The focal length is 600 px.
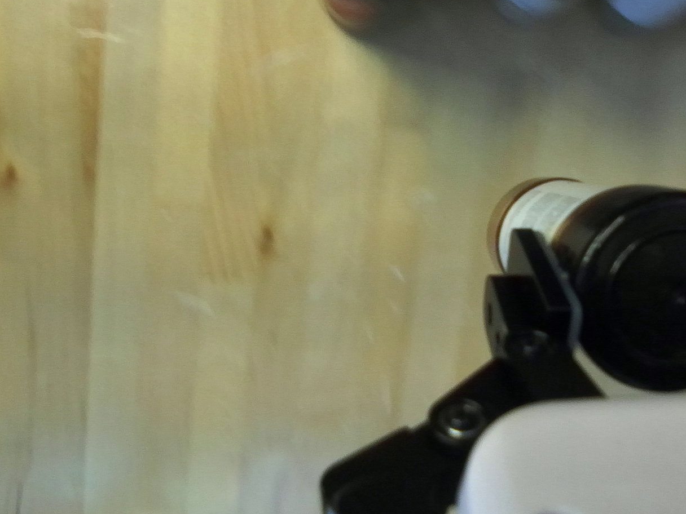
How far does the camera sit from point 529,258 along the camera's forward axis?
132 mm

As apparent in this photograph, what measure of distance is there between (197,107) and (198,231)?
6.3 centimetres

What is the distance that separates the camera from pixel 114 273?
323 millimetres

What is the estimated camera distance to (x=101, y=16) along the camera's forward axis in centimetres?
30.4

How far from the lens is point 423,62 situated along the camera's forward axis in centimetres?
30.0

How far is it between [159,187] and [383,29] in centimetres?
13.9

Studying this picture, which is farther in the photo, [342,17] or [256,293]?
[256,293]

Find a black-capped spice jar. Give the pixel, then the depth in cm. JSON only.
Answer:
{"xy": [670, 287], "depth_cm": 12.0}

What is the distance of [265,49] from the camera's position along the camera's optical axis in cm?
30.3

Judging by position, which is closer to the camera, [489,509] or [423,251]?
[489,509]

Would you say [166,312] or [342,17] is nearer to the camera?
[342,17]

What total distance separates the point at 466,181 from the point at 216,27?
0.15m

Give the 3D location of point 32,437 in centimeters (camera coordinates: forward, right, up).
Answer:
(33.8, -16.7, -9.8)

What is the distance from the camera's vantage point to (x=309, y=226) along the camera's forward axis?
12.38 inches

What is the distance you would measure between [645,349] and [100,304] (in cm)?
27.9

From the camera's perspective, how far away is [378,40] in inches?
11.78

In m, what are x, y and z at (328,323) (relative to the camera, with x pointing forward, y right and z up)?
(0.322, -0.007, -0.036)

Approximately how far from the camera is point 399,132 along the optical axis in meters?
0.30
